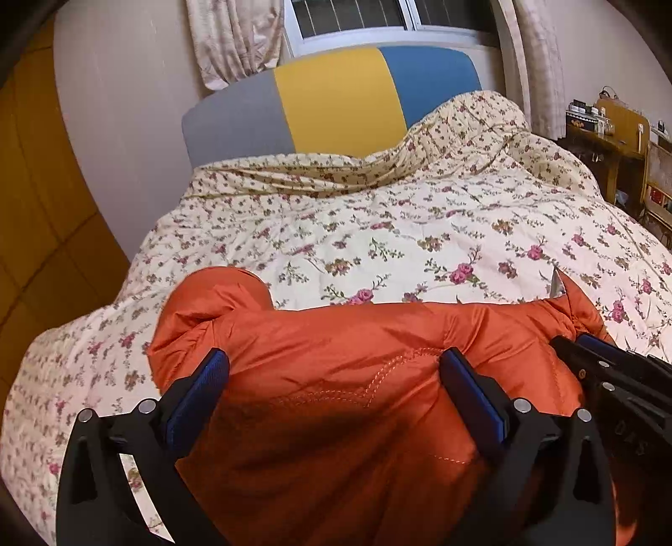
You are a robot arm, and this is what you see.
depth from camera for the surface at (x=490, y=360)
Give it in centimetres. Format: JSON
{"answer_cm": 10.3}

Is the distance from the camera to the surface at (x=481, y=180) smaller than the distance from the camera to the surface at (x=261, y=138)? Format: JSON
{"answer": true}

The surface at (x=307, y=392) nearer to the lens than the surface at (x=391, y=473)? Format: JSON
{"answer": false}

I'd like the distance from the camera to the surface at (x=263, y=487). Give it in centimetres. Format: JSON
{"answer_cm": 6.9}

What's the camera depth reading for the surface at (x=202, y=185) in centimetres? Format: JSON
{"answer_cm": 75.8}

